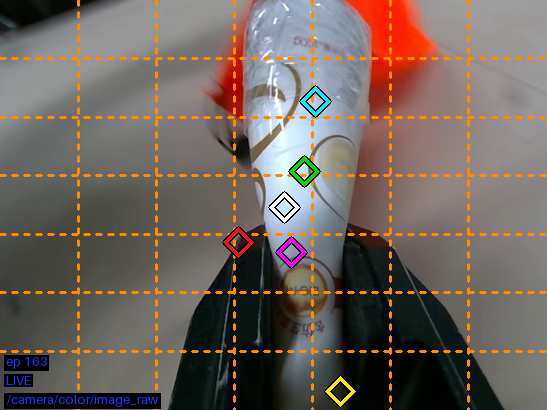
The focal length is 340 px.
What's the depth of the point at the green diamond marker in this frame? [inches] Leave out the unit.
3.0
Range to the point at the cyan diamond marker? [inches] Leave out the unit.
3.3
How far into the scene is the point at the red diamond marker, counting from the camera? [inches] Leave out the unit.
3.1
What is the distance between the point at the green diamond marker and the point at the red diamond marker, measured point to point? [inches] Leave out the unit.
0.9
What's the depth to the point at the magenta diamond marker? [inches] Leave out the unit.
2.7
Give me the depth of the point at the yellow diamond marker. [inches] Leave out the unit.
2.6
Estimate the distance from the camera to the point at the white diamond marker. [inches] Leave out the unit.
2.9
